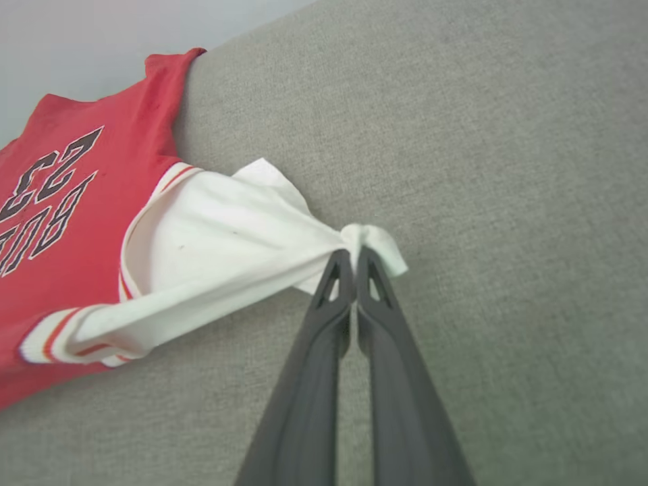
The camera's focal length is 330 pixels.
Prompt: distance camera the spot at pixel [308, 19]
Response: 27.3 centimeters

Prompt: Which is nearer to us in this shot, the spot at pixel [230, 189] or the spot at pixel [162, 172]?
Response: the spot at pixel [230, 189]

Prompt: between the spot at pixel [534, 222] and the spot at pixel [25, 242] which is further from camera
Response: the spot at pixel [25, 242]

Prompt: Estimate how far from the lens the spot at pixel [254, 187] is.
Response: 17.5 centimeters

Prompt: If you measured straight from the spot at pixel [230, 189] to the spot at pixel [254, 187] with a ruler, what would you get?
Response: 1.3 centimeters

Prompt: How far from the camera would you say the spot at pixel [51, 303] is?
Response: 19.8 centimeters

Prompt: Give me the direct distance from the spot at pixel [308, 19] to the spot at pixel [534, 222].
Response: 24.9 centimeters

